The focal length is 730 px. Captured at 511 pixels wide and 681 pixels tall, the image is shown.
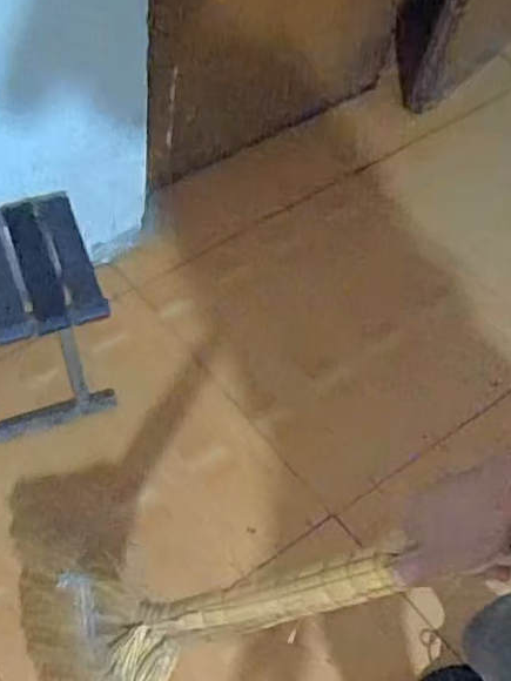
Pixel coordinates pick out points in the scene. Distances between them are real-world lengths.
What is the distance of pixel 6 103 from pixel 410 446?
0.94 meters

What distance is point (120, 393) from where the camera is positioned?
4.424 ft

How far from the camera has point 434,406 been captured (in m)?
1.50

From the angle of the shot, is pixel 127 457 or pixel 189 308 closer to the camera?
pixel 127 457

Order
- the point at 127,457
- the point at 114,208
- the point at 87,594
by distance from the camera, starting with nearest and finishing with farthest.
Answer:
the point at 87,594 < the point at 127,457 < the point at 114,208

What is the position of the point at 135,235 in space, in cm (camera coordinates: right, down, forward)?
(-25.0, -20.9, 153.6)

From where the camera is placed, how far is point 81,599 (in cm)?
85.4

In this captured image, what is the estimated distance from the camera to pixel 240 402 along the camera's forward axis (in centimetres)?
139.7

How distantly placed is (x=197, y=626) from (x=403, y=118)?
5.296 ft

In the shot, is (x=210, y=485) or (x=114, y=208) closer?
(x=210, y=485)

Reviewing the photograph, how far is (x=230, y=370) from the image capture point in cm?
141.8

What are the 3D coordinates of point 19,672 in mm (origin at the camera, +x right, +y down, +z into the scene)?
(-355, 499, 1005)

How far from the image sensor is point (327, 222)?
186.5 cm

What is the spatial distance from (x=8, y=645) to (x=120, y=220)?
0.85 meters

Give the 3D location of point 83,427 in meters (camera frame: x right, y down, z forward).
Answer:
(-0.317, 0.161, 1.314)

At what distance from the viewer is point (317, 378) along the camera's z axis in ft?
4.82

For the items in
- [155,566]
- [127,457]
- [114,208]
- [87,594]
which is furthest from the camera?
[114,208]

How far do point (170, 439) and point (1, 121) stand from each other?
0.60 metres

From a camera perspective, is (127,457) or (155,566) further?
(127,457)

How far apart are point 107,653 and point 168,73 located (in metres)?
1.17

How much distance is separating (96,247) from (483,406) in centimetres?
84.3

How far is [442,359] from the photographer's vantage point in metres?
1.52

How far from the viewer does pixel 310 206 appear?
1876 millimetres
